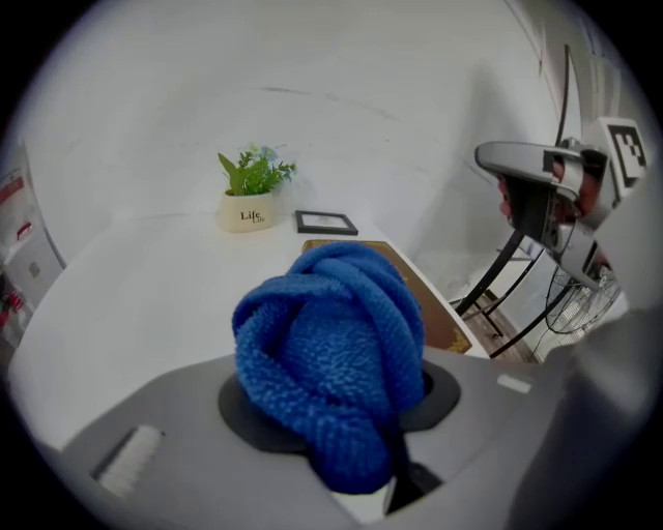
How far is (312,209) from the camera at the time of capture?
0.44m

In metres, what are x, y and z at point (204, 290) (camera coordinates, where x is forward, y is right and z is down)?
(0.181, -0.182, 0.038)

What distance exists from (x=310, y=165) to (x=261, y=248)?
251 mm

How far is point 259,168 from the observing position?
0.841 ft

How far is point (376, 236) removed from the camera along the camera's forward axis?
425mm

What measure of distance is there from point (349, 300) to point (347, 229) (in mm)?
339

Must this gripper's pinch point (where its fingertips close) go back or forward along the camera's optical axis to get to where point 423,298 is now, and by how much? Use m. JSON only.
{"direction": "forward", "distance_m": 0.073}

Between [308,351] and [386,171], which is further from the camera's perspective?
[386,171]

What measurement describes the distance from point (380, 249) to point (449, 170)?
0.51 metres

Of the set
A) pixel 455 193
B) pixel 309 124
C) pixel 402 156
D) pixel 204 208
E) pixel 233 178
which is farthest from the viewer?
pixel 455 193

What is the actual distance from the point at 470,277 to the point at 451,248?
69.4 cm

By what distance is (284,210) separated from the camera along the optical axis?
41.7cm

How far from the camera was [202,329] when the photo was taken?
0.462ft

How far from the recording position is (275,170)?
0.30m

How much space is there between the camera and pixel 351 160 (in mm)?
375

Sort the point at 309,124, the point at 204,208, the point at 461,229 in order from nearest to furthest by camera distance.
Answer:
1. the point at 309,124
2. the point at 204,208
3. the point at 461,229

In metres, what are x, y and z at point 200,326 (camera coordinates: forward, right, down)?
(0.143, -0.157, 0.074)

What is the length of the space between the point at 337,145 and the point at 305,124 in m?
0.09

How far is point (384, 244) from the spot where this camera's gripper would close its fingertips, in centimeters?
21.2

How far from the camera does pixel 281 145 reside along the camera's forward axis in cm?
30.9

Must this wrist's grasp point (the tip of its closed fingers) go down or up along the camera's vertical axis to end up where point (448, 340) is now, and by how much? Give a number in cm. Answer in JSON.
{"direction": "down", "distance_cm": 2.9}

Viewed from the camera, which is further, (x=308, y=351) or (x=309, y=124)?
(x=309, y=124)

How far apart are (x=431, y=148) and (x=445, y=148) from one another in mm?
72

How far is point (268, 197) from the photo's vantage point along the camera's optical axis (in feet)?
1.03

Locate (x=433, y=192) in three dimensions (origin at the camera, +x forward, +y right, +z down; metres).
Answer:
(0.493, 0.371, -0.267)

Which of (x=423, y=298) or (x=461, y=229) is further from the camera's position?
(x=461, y=229)

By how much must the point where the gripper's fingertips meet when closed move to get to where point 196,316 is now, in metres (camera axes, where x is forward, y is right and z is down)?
(0.040, -0.177, 0.012)
